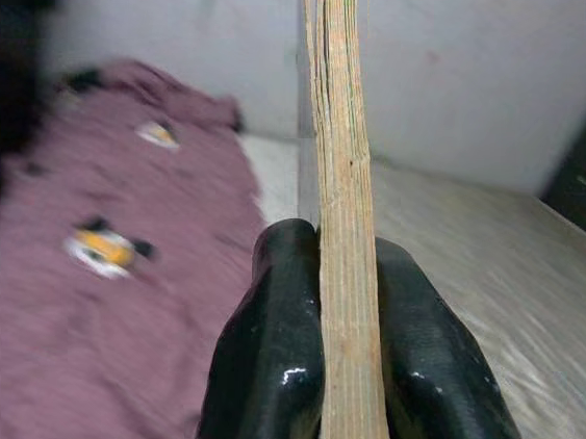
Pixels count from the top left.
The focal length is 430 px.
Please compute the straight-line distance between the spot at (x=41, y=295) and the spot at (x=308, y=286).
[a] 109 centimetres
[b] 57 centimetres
b

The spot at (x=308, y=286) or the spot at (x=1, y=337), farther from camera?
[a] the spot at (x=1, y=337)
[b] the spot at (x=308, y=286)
a

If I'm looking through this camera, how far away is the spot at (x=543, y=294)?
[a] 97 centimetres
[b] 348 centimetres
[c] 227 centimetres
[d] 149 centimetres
a

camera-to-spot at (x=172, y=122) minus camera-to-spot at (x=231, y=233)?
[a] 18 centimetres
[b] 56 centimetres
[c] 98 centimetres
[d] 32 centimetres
d

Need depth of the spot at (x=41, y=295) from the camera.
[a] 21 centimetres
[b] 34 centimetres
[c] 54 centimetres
c

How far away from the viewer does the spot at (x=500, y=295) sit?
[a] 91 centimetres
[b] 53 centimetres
a

